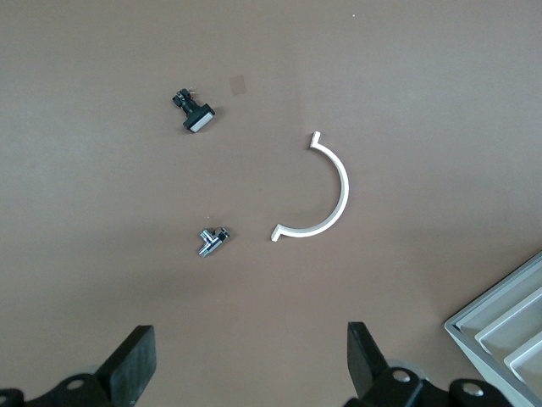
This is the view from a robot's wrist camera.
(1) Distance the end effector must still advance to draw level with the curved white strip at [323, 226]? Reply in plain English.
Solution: The forward distance from the fingertips along the approach axis to the curved white strip at [323, 226] is 39.6 centimetres.
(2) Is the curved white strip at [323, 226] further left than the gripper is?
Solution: no
